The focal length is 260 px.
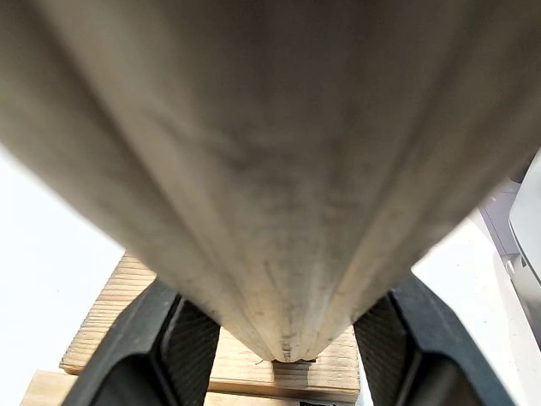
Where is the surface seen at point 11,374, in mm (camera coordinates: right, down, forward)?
(-221, 146, 212)

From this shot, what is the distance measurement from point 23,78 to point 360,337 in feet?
0.293

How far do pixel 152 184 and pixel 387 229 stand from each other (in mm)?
39

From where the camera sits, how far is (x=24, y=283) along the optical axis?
28.0 cm

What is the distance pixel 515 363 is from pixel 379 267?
25.5cm

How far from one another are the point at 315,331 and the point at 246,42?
72 mm

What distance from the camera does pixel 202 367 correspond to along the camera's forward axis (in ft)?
0.228

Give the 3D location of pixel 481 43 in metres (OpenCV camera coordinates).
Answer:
(0.024, -0.018, 0.029)

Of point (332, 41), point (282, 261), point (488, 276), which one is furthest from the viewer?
point (488, 276)

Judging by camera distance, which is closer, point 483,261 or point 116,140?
point 116,140

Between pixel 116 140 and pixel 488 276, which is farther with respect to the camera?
pixel 488 276

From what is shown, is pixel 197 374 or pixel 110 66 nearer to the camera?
pixel 110 66

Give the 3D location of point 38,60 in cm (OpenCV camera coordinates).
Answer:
(-2.7, -1.6, 3.2)

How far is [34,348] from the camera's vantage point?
9.01 inches

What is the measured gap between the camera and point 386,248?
4.8cm

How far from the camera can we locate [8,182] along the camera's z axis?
1.363ft

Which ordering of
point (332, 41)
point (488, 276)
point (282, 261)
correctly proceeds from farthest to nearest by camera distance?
point (488, 276), point (282, 261), point (332, 41)

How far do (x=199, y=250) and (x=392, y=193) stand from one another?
36 millimetres

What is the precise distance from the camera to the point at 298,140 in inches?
1.34

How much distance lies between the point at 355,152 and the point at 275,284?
3.4 cm

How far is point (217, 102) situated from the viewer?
0.032 meters

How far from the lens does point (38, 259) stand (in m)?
0.302

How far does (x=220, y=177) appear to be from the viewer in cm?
3.8
